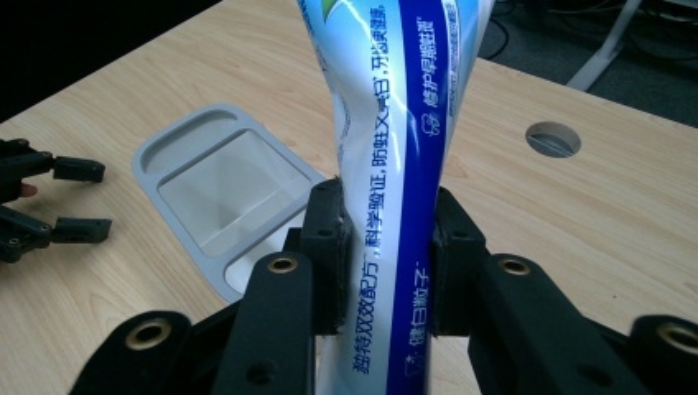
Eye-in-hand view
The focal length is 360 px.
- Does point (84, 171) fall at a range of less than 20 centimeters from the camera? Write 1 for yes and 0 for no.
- 0
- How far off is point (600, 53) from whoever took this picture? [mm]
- ~1321 millimeters
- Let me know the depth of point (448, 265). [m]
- ~0.074 meters
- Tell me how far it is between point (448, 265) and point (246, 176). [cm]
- ~16.7 centimeters
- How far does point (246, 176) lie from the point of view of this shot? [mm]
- ~217 millimeters
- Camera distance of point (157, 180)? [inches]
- ~8.1 inches
